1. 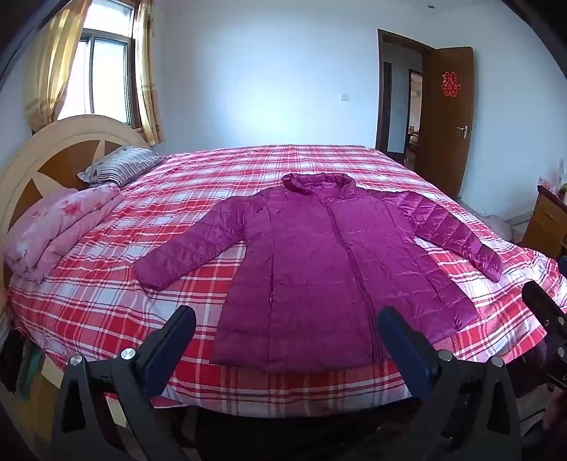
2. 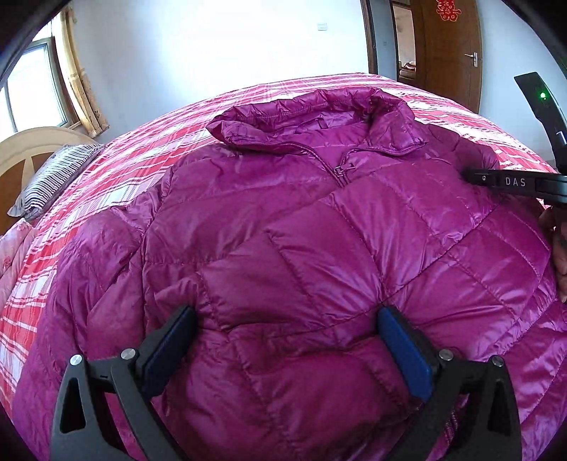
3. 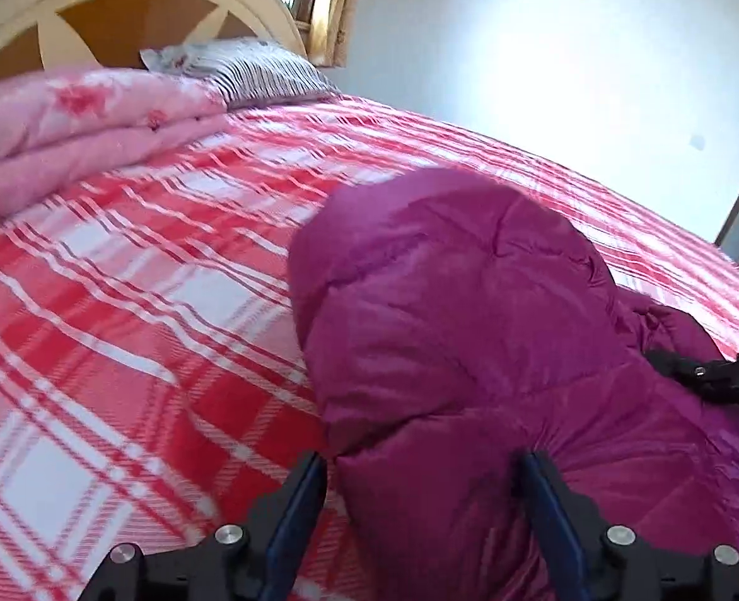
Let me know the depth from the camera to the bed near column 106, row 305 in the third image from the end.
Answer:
0.316 metres.
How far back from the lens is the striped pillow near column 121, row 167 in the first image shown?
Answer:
0.944 metres.
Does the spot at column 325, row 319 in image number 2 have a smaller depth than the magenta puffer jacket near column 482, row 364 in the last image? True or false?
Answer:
True.
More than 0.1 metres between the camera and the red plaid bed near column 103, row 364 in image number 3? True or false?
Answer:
True.
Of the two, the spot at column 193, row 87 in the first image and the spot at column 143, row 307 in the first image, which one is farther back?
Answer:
The spot at column 193, row 87 in the first image.
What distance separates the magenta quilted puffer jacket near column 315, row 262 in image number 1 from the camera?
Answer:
0.402 metres.
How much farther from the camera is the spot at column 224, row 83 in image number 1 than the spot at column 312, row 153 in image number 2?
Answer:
1.680 metres.
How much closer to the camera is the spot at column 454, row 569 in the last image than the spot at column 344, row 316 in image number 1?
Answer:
0.234 metres.
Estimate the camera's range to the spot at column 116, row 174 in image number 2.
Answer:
0.361 metres.
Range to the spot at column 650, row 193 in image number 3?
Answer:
1.830 metres.
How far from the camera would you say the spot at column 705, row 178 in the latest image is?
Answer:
1.618 metres.
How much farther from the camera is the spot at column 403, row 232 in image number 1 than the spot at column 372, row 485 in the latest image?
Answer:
0.374 metres.
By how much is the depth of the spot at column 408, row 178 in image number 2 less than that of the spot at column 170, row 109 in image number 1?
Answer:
1.798 metres.
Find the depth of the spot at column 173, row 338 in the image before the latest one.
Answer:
0.079 metres.
